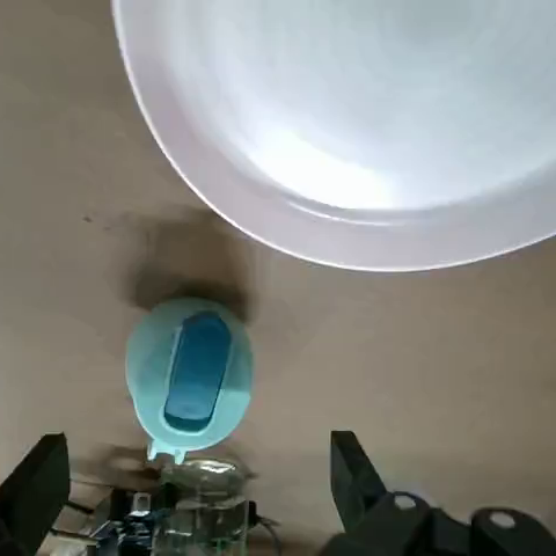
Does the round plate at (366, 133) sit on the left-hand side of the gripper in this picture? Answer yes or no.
No.
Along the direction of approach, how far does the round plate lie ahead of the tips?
About 21 mm.
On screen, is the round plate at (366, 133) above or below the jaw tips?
The round plate at (366, 133) appears above the jaw tips in the frame.
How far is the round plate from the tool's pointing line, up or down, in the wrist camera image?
Estimate: 107 mm up.
